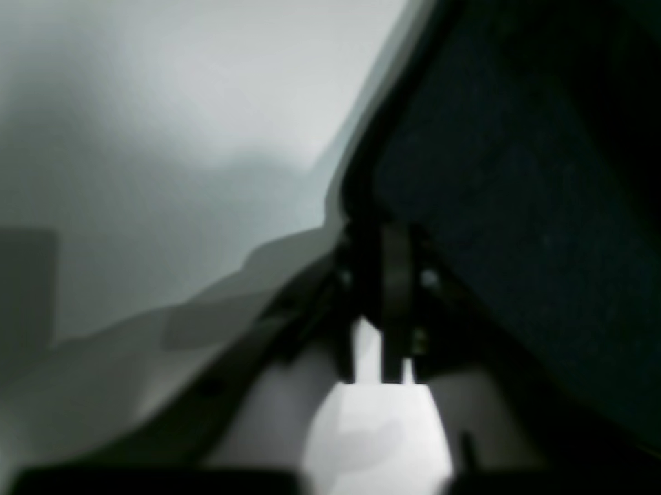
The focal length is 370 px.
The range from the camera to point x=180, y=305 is 11.5 centimetres.
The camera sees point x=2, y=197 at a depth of 10.4 centimetres.
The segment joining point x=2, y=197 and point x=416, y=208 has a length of 11.0 centimetres.
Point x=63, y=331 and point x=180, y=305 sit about 3.0 centimetres from each other.
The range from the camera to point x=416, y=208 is 11.7 centimetres.
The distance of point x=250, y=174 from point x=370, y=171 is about 3.6 centimetres.
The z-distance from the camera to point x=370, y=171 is 11.5 centimetres.
